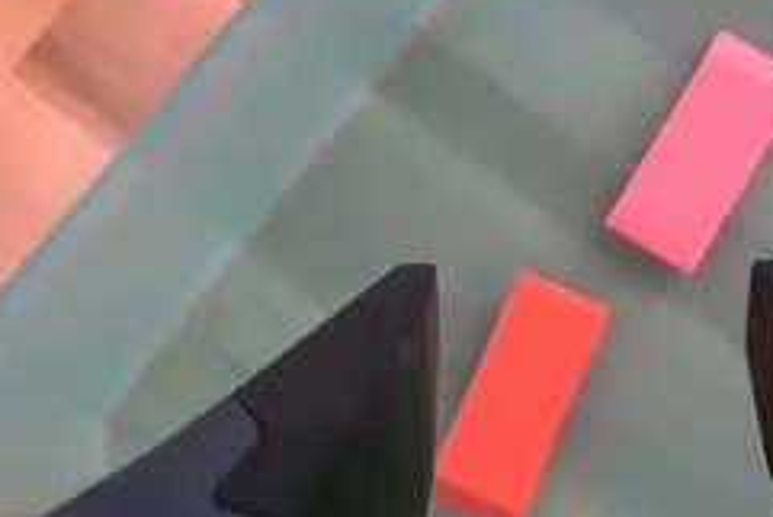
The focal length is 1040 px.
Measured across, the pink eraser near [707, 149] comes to 2 cm.
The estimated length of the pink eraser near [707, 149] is 5 cm.
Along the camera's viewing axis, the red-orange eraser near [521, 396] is 21 cm out.
